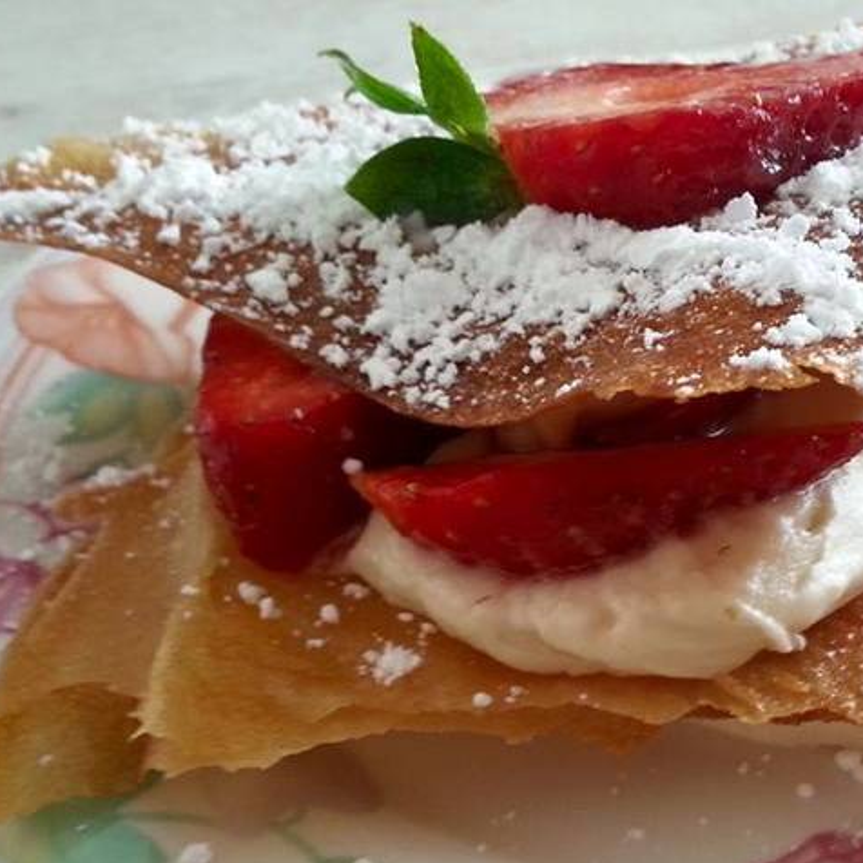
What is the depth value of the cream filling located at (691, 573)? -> 21.7 centimeters.
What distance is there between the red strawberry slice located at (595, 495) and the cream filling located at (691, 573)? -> 1.1 centimeters.
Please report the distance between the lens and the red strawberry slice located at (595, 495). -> 21.5 centimeters.
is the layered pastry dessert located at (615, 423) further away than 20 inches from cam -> No.
